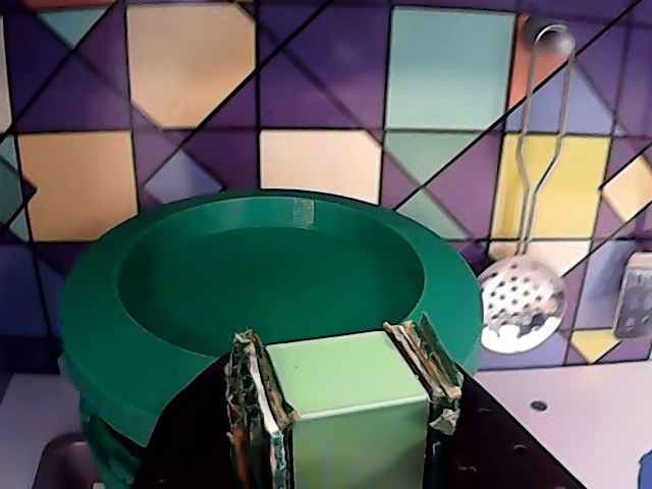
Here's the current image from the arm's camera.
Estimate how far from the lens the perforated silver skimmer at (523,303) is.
35.8 cm

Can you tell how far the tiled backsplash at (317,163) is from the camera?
34.6 cm

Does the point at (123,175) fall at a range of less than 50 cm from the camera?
Yes

